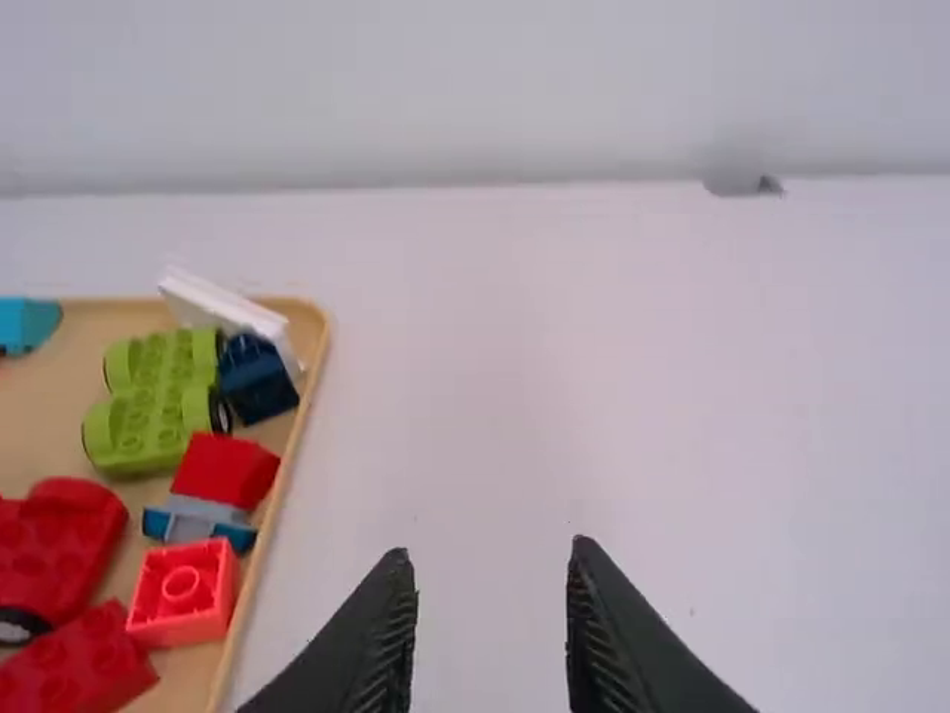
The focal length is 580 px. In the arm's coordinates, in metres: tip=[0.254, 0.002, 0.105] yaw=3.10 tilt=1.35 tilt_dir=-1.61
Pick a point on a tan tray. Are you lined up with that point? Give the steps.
Tan tray: at (48, 386)
Where the gripper would land, going straight down: below the picture
Gap right in the picture ~ -0.255 m
Gap up in the picture ~ 0.195 m
Picture right, in the arm's axes = (cos(yaw), sin(yaw)) = (cos(3.10), sin(3.10)) = (-0.999, 0.042)
Picture up, in the arm's axes = (-sin(yaw), cos(yaw)) = (-0.042, -0.999)
Move = gap right * picture right + gap up * picture up = -0.255 * (-0.999, 0.042) + 0.195 * (-0.042, -0.999) = (0.247, -0.206) m
Goal = tip + move = (0.254, 0.002) + (0.247, -0.206) = (0.501, -0.204) m
Distance to move = sqrt(0.247**2 + (-0.206)**2) = 0.322 m
Lined up (within 0.02 m)? 0.322 >= 0.02, so no
